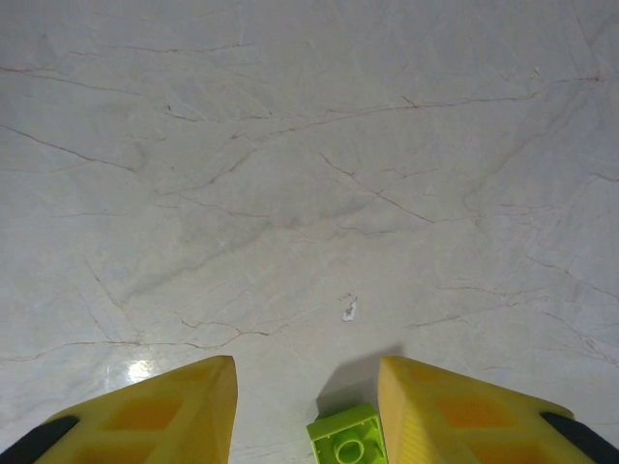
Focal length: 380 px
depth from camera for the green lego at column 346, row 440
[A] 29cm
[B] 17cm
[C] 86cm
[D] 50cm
[B] 17cm
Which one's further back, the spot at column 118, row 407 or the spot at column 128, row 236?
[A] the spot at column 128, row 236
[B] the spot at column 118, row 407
[A] the spot at column 128, row 236
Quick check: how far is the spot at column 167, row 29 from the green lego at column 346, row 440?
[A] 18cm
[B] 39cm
[A] 18cm
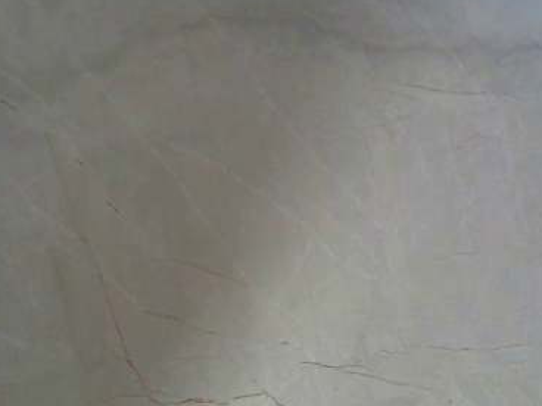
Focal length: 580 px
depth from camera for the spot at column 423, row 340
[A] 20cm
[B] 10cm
[A] 20cm
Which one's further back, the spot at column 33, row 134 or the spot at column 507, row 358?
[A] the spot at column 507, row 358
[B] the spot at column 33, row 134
[A] the spot at column 507, row 358
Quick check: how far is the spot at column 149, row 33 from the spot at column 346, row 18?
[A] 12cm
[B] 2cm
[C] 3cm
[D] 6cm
[D] 6cm
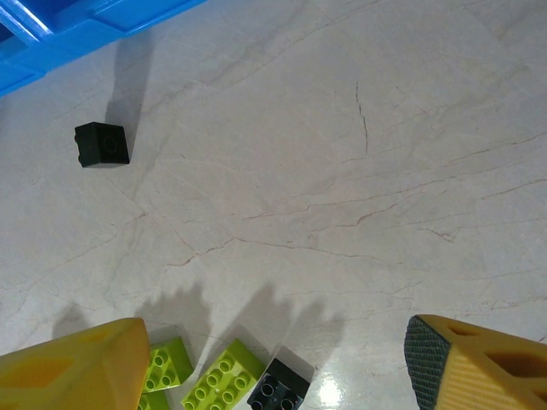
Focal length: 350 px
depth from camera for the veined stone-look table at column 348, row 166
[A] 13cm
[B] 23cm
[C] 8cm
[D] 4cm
[B] 23cm
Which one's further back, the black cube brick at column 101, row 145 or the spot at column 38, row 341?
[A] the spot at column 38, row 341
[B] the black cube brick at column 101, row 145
[A] the spot at column 38, row 341
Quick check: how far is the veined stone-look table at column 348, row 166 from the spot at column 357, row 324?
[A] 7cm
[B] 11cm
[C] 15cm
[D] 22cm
[B] 11cm
